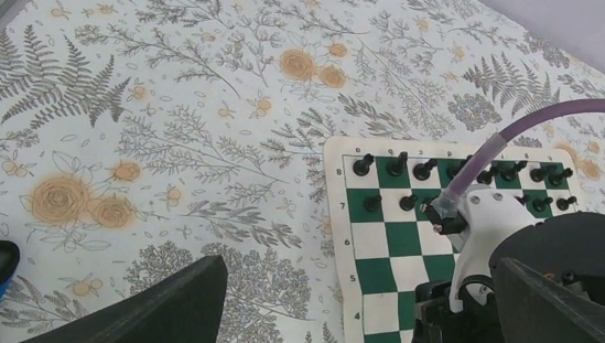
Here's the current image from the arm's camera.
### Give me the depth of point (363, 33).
~0.575 m.

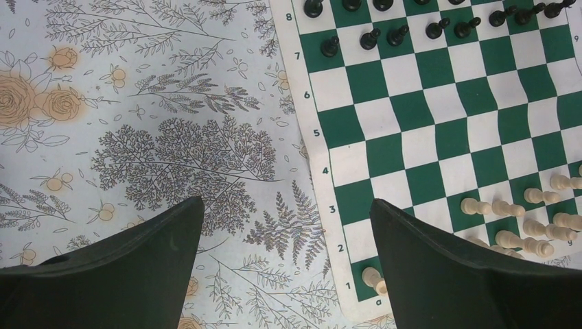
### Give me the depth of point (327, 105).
~0.277 m.

